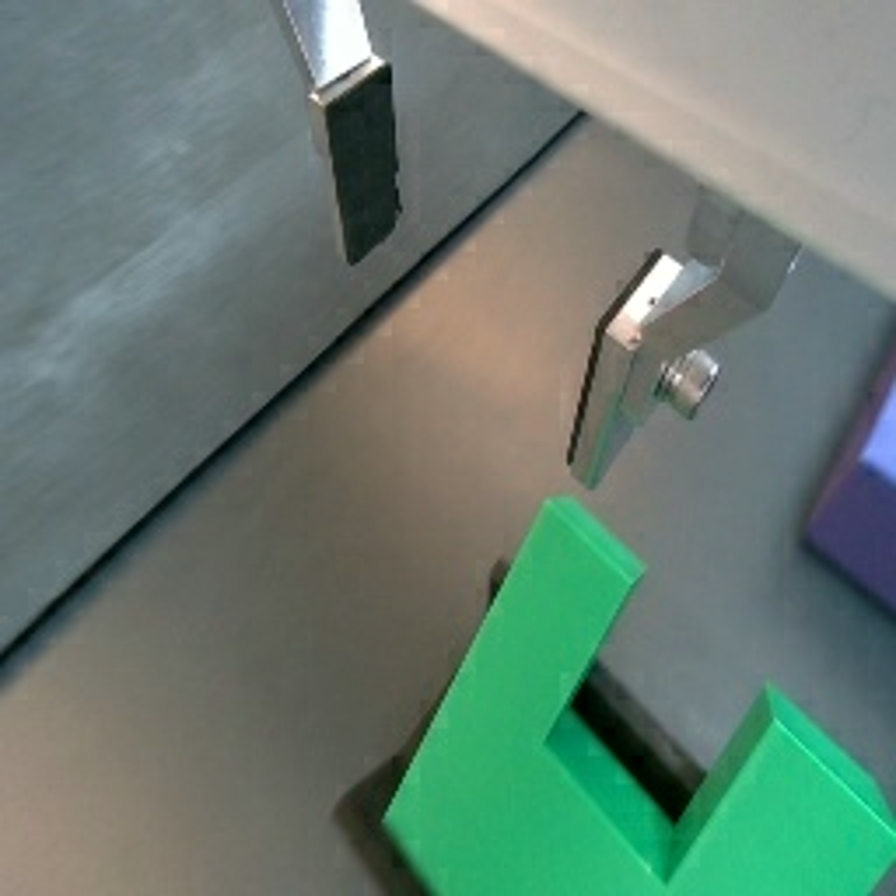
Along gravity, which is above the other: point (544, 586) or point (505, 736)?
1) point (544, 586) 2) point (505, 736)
1

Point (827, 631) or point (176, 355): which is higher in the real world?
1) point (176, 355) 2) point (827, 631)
1

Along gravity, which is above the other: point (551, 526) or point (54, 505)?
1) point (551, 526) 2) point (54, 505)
1

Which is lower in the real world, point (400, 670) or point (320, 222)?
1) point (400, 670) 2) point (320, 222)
1

